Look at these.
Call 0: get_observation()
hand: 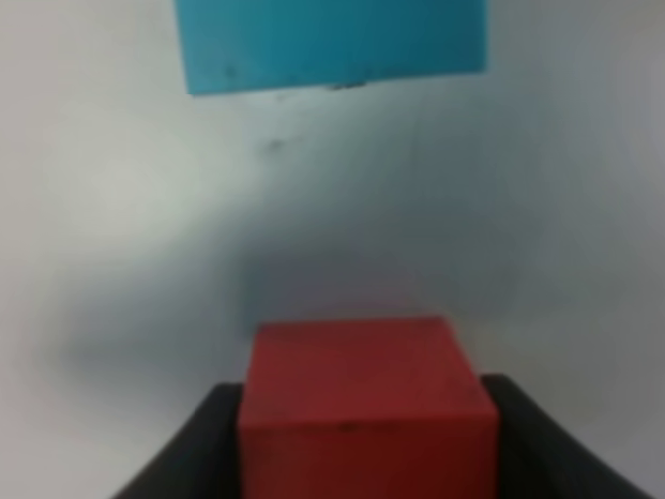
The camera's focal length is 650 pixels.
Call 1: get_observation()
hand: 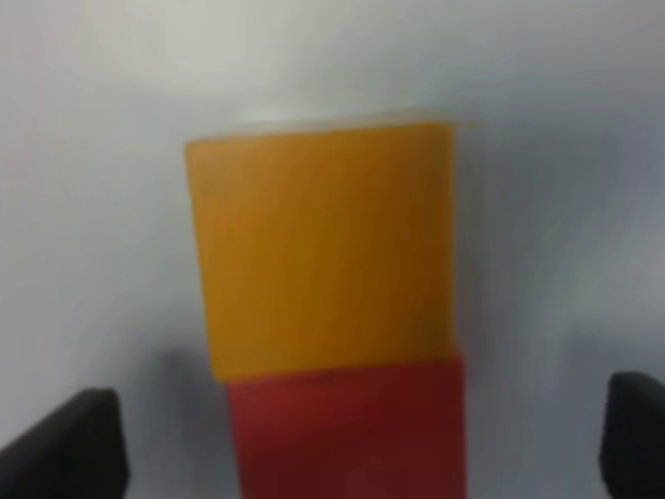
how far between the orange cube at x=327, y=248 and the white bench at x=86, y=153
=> around 6.1 cm
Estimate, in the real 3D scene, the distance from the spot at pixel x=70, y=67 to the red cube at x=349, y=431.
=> around 8.9 cm
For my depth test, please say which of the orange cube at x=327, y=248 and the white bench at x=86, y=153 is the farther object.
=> the white bench
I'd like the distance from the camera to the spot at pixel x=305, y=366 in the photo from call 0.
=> around 11.9 cm
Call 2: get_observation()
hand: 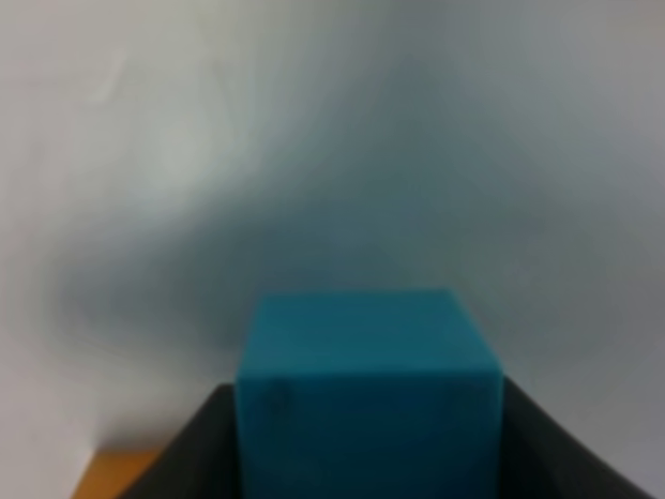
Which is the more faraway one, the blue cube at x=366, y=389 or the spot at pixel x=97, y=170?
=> the spot at pixel x=97, y=170
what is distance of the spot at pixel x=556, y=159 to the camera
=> around 14.0 cm
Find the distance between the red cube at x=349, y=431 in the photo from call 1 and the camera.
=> around 11.6 cm
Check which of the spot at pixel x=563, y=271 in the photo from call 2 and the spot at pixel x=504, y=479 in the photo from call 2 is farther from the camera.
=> the spot at pixel x=563, y=271 in the photo from call 2
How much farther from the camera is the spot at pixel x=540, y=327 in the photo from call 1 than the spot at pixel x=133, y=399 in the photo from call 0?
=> 4.0 cm
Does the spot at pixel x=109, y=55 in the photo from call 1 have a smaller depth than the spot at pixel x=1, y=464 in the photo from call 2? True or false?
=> true
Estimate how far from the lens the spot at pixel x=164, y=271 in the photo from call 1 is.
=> around 14.3 cm
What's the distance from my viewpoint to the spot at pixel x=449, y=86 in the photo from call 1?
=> around 13.5 cm
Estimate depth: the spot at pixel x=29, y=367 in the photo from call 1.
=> around 14.7 cm
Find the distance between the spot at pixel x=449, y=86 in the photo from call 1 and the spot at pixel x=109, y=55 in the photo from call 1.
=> around 6.8 cm
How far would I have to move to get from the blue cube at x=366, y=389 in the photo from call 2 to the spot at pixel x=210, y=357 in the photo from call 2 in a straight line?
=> around 5.6 cm
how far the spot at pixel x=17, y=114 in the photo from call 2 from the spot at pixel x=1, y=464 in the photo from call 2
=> around 7.9 cm
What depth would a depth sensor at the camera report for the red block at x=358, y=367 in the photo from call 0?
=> around 11.8 cm
